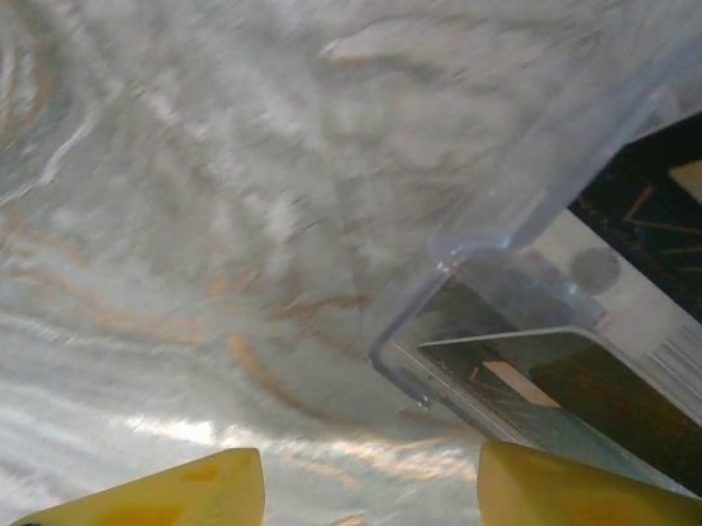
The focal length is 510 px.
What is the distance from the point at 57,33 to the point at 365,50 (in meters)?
0.060

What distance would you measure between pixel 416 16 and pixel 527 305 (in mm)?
56

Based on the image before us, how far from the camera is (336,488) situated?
111 mm

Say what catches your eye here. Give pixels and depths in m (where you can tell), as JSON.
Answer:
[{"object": "thin dark credit cards", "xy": [650, 420], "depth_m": 0.075}, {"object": "clear plastic case", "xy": [572, 121]}]

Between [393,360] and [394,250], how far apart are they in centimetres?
2.3

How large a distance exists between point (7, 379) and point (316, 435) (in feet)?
0.233

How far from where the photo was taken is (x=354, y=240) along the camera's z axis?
3.97 inches

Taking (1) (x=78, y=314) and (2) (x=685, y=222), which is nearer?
(2) (x=685, y=222)

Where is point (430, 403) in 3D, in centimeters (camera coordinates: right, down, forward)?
(1.7, 2.9, 10.5)

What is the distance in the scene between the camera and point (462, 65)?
0.093 metres

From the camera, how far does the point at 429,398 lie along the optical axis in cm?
10.4

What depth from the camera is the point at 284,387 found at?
108mm

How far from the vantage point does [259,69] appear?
0.319 feet

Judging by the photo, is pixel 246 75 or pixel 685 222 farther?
pixel 246 75

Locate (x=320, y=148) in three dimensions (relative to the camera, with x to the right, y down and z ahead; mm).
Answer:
(-6, -22, 99)

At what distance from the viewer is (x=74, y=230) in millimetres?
107

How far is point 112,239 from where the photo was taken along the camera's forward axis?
0.349 feet
